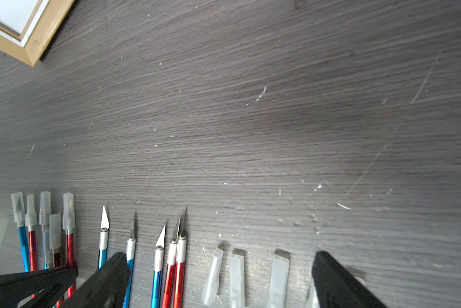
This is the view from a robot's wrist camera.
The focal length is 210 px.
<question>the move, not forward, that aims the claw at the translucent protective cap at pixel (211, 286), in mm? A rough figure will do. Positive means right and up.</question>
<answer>[-13, -92]</answer>
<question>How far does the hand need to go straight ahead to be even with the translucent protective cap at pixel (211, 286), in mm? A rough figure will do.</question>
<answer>45</answer>
